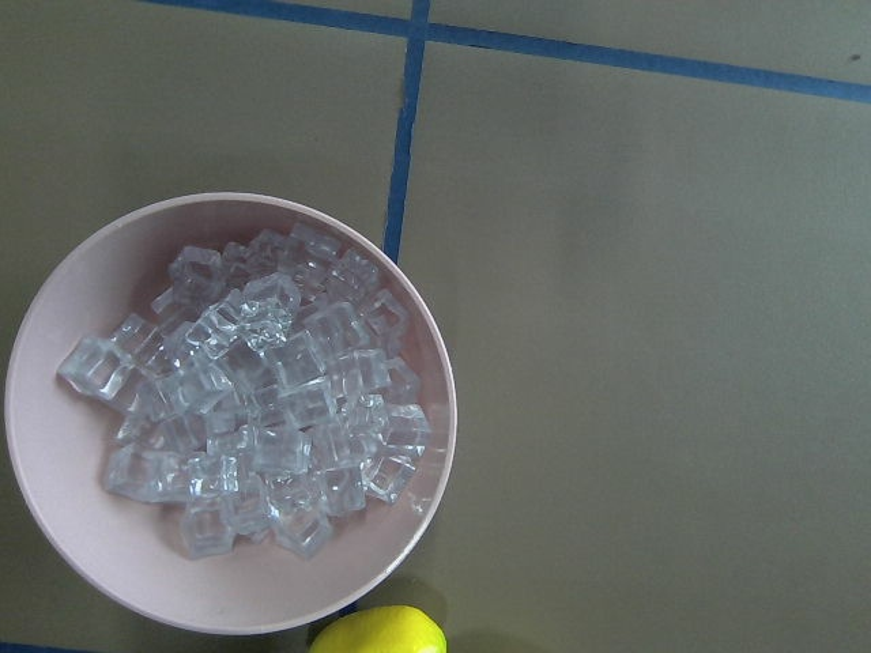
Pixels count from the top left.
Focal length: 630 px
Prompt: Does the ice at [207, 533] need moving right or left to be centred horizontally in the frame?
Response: right

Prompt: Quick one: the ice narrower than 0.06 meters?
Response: Yes.

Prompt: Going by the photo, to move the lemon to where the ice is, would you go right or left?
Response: left

